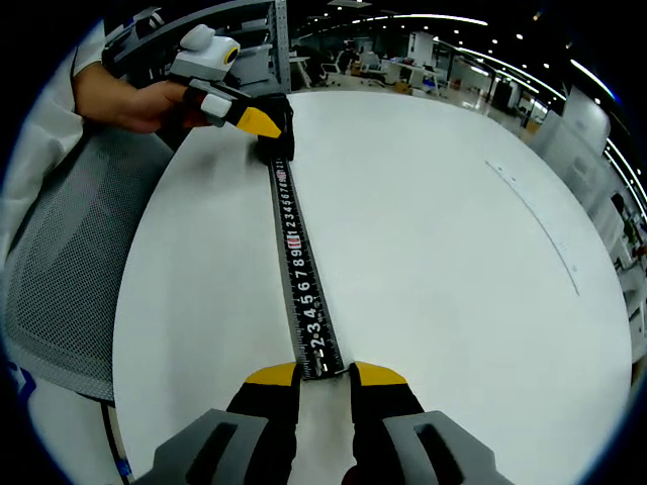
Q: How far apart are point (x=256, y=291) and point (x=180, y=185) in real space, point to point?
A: 20.2 cm
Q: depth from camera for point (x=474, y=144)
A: 29.5 cm
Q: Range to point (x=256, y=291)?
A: 15.0 cm
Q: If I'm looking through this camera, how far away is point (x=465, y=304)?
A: 14.2 cm
